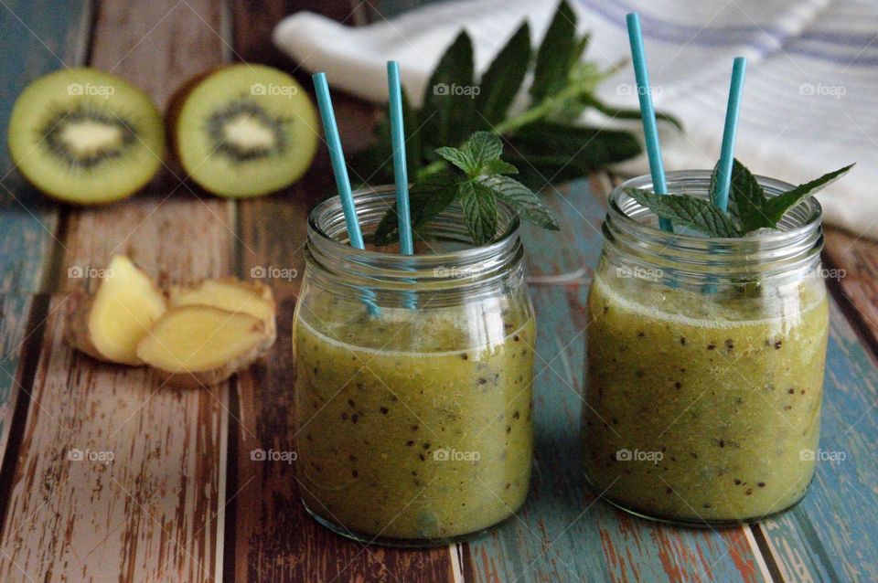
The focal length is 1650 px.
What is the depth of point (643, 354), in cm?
51.1
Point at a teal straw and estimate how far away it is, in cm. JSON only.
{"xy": [400, 166], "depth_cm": 49.8}
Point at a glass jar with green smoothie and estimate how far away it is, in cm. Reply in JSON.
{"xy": [413, 380], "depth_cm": 49.3}
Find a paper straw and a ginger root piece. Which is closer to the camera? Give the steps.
Paper straw: at (340, 168), depth ≈ 49.9 cm
Ginger root piece: at (202, 344), depth ≈ 61.6 cm
Compare the depths: 49.9 < 61.6
Answer: paper straw
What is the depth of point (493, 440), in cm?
51.1
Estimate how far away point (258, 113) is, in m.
0.798
